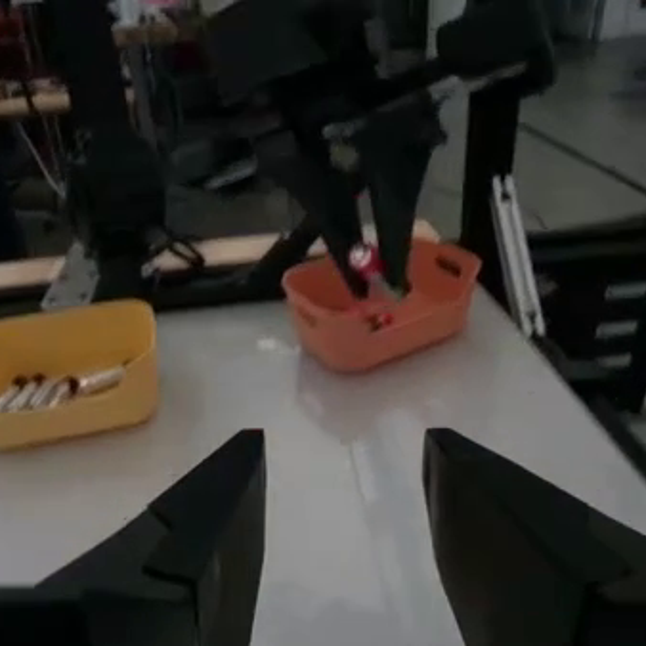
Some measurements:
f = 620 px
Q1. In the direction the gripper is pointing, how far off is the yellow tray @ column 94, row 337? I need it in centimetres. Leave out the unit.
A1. 38.1

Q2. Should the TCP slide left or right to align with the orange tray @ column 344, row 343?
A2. right

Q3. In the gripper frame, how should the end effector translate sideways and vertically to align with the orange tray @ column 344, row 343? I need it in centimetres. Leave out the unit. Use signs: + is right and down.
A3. (3.6, 10.4)

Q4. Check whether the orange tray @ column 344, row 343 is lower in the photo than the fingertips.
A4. no

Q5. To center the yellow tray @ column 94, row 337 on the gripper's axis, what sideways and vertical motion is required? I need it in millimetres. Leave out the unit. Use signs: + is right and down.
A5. (-166, 108)

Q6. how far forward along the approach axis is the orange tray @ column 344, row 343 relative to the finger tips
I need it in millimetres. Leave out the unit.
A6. 358

